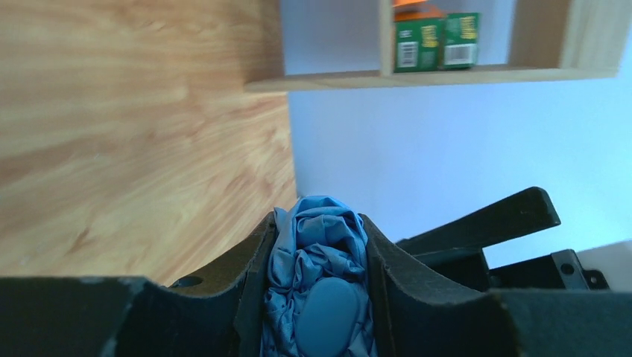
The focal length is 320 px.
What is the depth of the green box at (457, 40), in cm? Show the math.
True size ~ 4.4 cm
Endpoints: (443, 40), (477, 41)
Size in pixels = sqrt((477 - 443)**2 + (41 - 40)**2) = 34 px
Depth = focal length * true size / size in pixels = 320 * 4.4 / 34 = 41.4 cm
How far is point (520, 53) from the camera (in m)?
0.505
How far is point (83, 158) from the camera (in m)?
0.231
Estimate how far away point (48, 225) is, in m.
0.209
